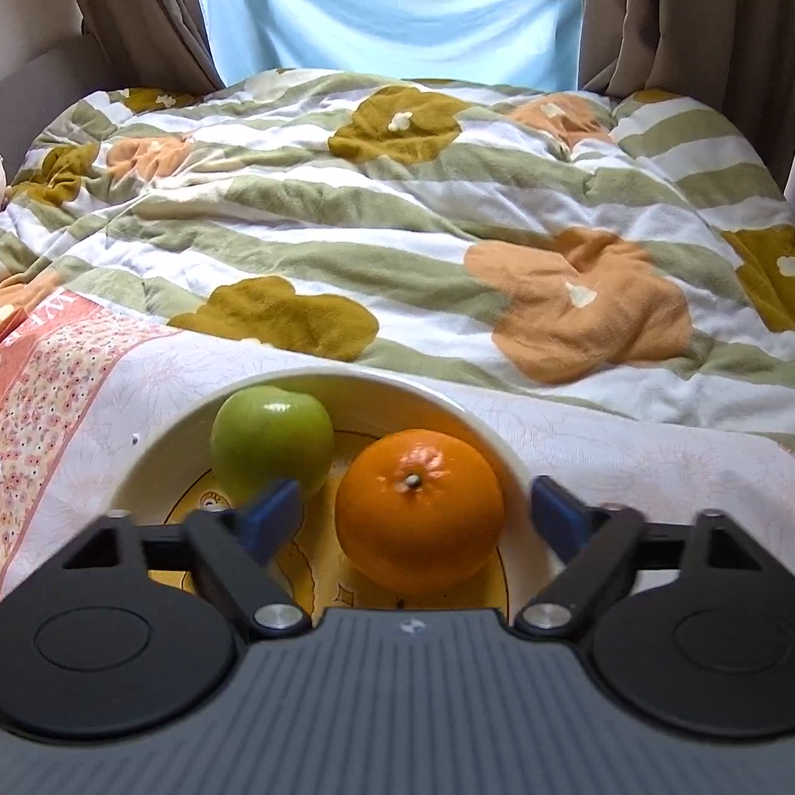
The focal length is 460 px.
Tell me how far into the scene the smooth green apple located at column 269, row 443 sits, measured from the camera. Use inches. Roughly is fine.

7

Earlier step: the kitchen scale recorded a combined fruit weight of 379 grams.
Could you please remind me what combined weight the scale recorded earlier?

The scale recorded a combined weight of 379 grams.

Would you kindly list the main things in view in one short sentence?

I can see a green apple and an orange citrus fruit in a bowl, a patterned bed cover, curtains and part of a gripper.

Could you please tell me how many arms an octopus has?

An octopus has eight arms.

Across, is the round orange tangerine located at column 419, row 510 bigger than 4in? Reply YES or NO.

NO.

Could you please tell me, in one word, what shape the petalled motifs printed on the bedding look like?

Flowers

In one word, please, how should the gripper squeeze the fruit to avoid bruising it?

Gently

